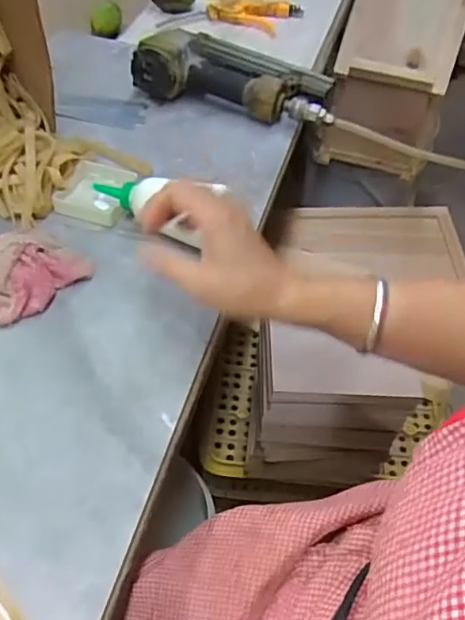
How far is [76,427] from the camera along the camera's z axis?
0.452m

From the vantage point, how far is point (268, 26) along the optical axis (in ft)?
3.074

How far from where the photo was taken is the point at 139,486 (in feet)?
1.408

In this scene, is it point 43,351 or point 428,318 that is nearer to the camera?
point 428,318

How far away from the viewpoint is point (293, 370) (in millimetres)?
657

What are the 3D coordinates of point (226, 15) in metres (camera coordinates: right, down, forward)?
(-0.008, -0.456, 0.935)

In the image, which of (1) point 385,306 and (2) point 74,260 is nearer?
(1) point 385,306

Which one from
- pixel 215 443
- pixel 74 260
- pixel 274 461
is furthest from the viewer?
pixel 215 443

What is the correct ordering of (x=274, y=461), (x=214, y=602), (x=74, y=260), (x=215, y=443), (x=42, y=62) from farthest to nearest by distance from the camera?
(x=215, y=443) > (x=274, y=461) > (x=42, y=62) > (x=74, y=260) > (x=214, y=602)

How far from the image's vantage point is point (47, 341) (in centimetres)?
50.6

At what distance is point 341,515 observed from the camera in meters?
0.427

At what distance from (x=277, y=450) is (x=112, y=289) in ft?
1.126

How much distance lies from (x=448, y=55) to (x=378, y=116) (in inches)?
6.33

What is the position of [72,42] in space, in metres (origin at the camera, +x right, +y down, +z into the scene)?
(-0.230, -0.381, 0.860)

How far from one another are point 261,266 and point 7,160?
353mm

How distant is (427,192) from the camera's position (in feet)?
5.603

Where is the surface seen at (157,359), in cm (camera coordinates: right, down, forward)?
(-6.7, 4.6, 50.4)

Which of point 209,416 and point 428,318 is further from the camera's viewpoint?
point 209,416

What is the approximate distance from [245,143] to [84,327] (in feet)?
1.123

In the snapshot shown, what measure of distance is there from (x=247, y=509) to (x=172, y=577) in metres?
0.081

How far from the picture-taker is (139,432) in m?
0.459

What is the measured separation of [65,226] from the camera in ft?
2.029

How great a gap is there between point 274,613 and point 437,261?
0.910 m
